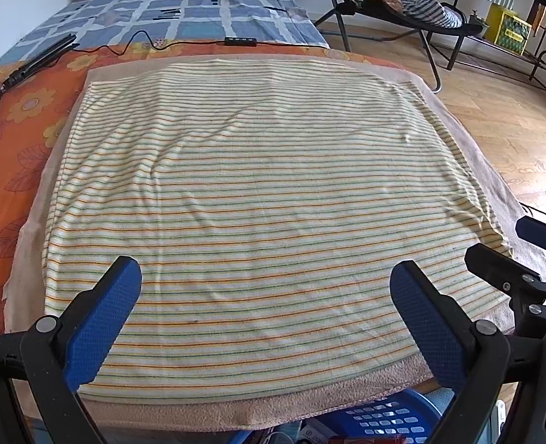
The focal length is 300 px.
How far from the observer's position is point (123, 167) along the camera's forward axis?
11.94 inches

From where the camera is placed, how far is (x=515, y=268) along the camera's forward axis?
12.5 cm

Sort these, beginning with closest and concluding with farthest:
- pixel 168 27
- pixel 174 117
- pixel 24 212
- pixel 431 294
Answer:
pixel 431 294, pixel 24 212, pixel 174 117, pixel 168 27

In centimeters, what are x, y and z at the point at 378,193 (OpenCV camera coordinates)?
(12.1, -3.0, 33.3)

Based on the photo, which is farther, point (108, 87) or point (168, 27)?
point (168, 27)

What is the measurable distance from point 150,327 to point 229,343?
64 mm

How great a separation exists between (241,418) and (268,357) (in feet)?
0.179

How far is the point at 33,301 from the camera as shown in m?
0.204

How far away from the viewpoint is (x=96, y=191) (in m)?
0.281

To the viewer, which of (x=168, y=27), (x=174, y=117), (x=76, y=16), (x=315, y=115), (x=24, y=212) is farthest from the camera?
(x=76, y=16)

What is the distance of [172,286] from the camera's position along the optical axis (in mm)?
243

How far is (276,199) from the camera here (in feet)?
1.013

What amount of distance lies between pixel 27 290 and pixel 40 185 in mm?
135

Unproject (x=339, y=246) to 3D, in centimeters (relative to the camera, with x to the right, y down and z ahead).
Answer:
(6.4, 2.4, 28.6)

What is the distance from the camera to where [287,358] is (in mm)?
224

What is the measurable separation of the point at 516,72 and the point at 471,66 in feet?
2.491

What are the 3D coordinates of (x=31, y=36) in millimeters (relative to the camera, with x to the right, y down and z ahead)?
(-790, -561, 610)

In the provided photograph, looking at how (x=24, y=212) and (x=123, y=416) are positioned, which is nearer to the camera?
(x=123, y=416)

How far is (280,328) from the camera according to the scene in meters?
0.238

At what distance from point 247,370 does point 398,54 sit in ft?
5.771

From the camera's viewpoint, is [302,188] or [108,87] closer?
[302,188]

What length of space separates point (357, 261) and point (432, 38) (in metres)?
2.082

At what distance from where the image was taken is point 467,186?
0.374 meters
